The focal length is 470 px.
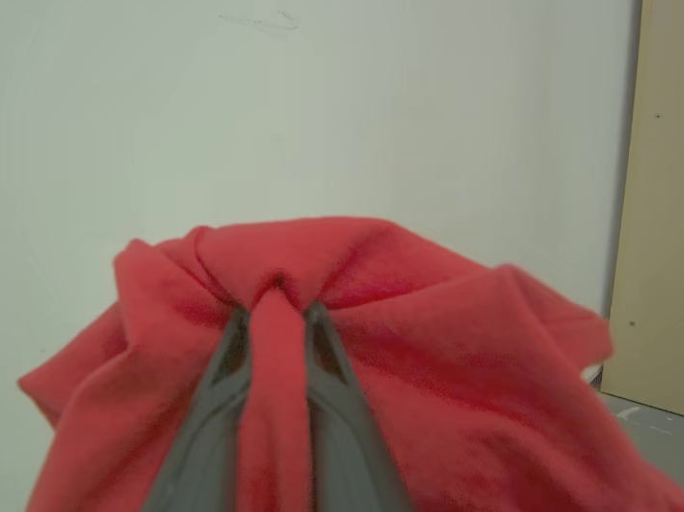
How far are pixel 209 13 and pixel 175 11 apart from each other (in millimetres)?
31

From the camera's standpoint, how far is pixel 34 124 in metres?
0.310

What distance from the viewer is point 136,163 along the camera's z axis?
0.363 m

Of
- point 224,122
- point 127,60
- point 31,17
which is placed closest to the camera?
point 31,17

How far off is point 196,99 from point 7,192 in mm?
169

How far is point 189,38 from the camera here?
1.263 feet

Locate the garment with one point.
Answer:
(472, 397)

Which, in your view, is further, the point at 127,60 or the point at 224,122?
the point at 224,122

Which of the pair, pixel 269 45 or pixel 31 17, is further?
pixel 269 45

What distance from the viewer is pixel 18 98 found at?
30.3 centimetres

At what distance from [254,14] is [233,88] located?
0.070 metres

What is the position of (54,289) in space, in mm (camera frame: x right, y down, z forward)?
(-221, 25, 331)

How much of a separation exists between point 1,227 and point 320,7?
35.5 cm

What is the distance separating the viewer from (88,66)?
1.090 feet

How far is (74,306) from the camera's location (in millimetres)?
341

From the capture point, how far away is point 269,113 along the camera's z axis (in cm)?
44.5

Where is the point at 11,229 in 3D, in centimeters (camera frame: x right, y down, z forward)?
(-23.8, -2.1, 30.6)

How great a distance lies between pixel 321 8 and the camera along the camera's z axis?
1.554 feet
